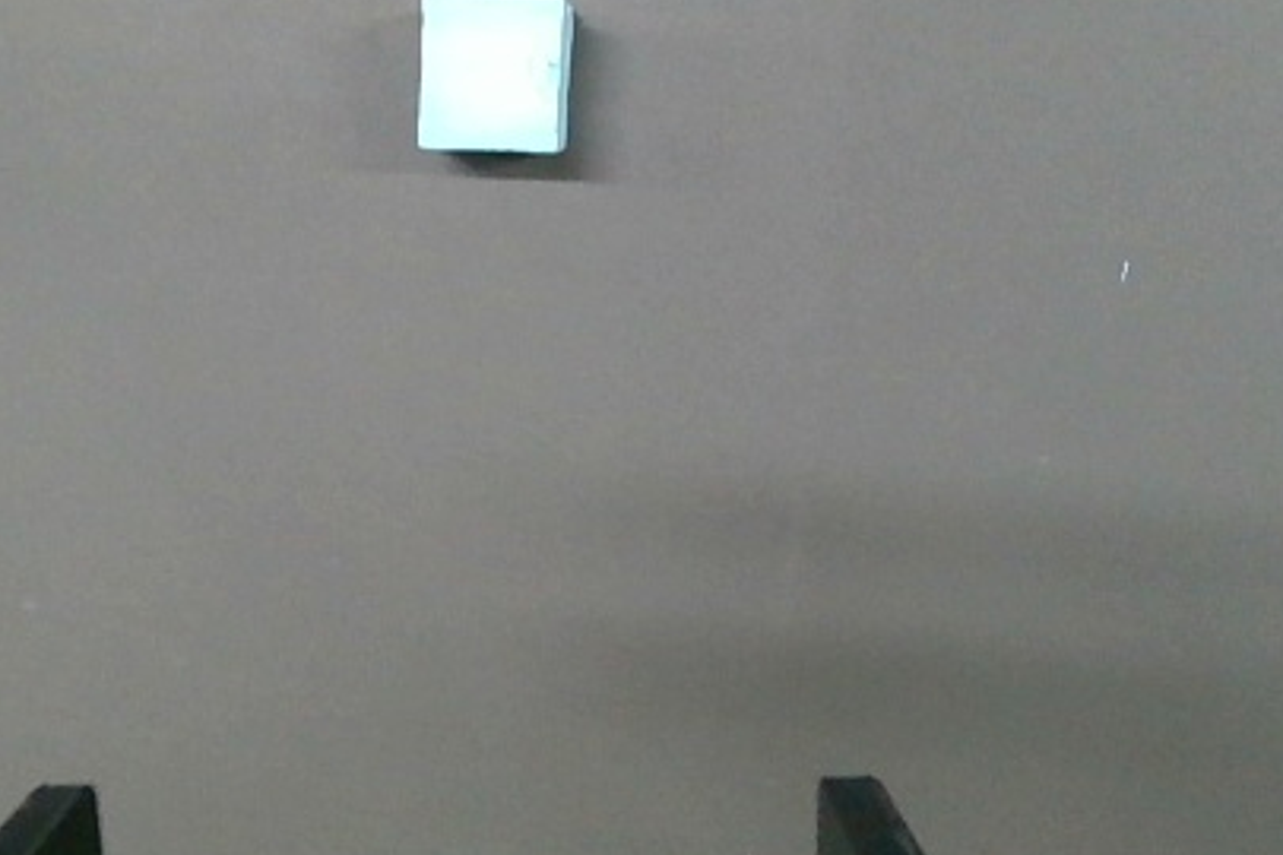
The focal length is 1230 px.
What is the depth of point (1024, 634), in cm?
58.6
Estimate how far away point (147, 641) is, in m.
0.624
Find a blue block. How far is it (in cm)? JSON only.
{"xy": [492, 49], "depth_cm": 48.5}
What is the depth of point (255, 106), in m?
0.564
